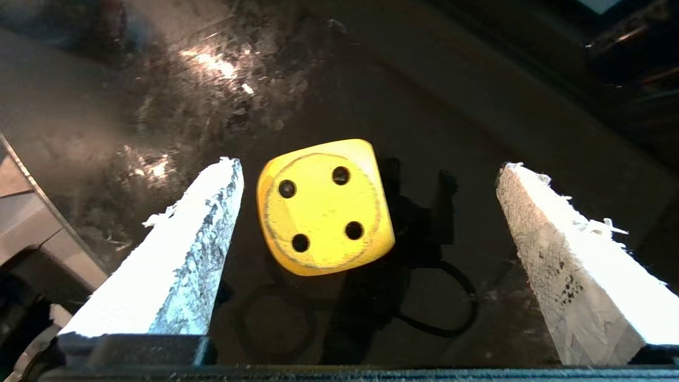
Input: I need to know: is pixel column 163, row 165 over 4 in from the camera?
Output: Yes
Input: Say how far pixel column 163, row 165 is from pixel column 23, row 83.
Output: 3.9 in
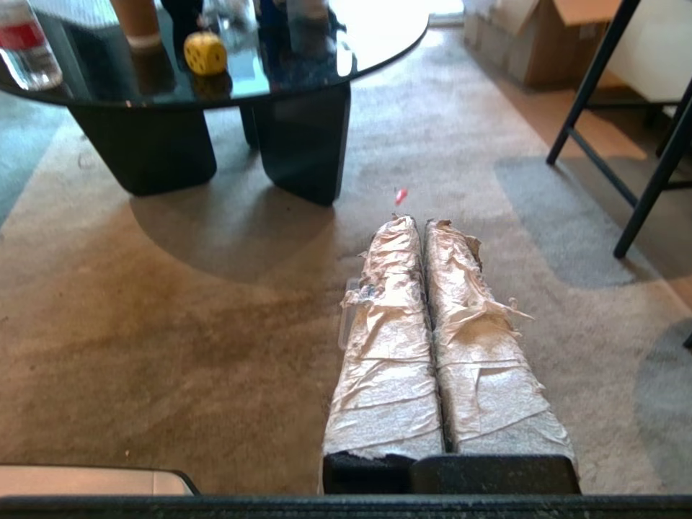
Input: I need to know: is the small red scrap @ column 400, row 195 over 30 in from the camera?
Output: Yes
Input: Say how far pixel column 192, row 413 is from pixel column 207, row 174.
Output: 27.5 in
